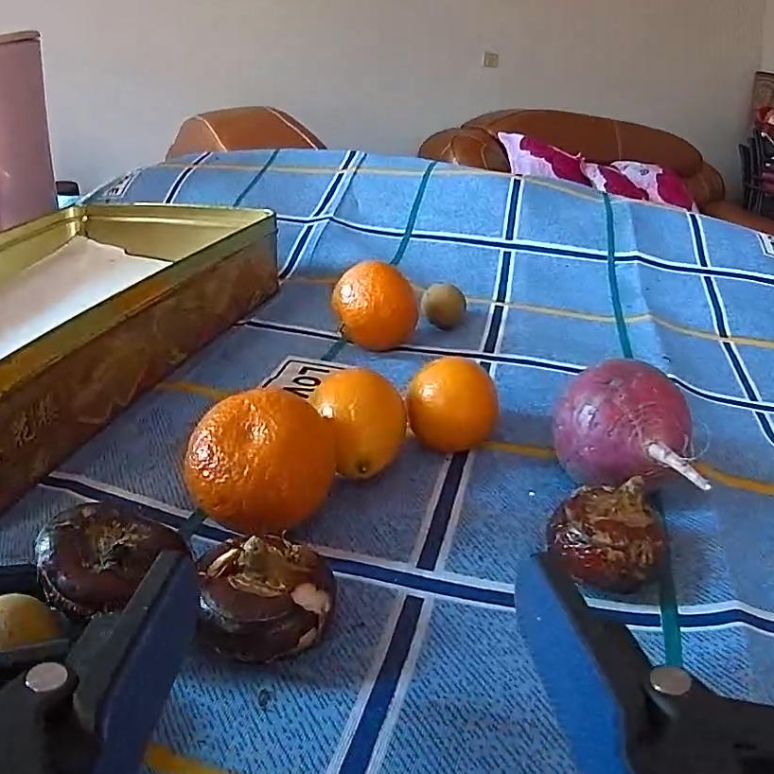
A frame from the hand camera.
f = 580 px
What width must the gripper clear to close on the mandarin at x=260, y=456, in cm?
4.6
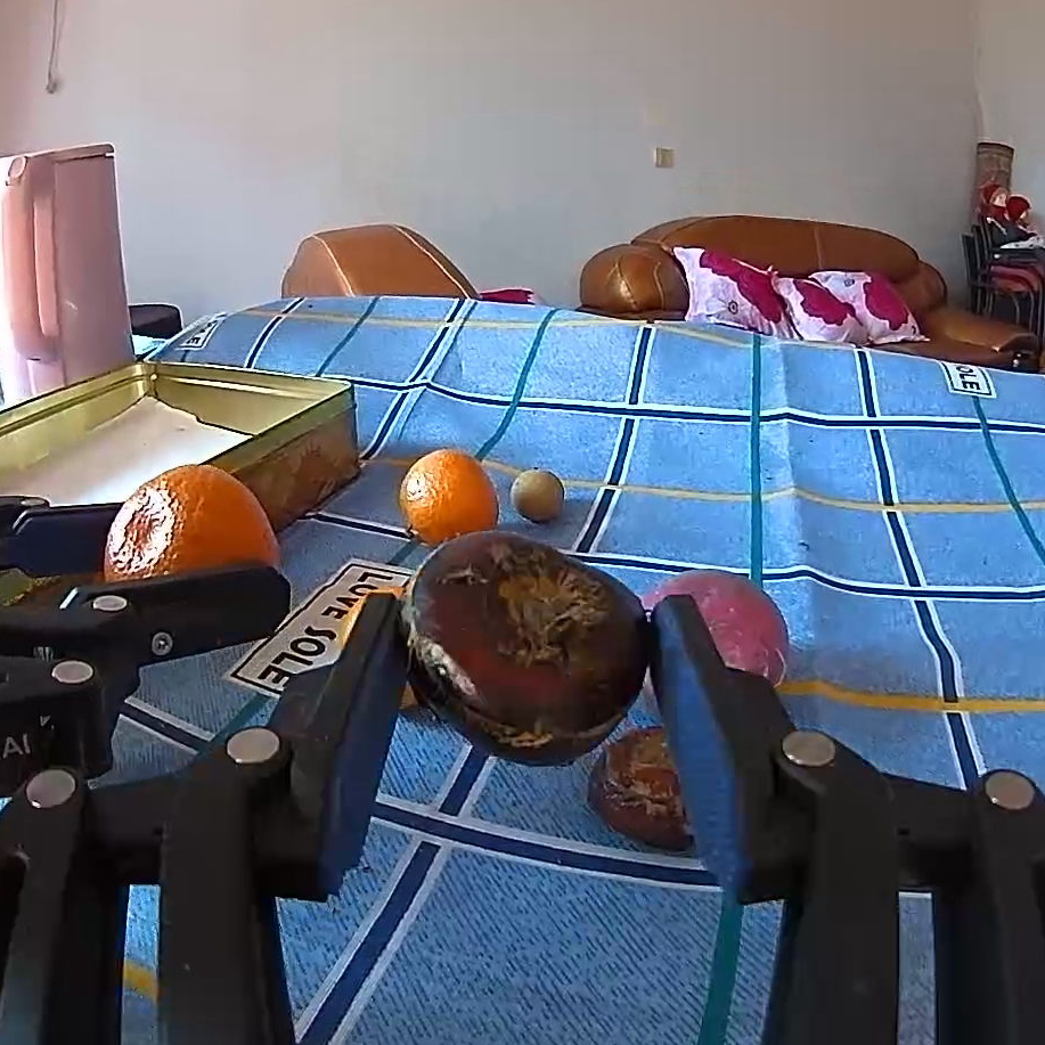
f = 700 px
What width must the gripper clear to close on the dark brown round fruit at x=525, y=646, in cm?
3.9
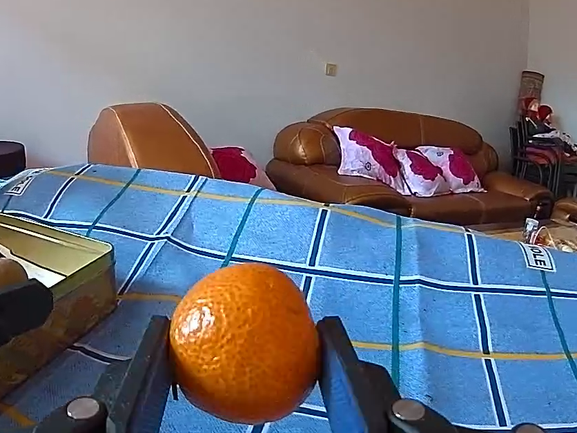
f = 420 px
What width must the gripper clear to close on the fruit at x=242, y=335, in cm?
3.7
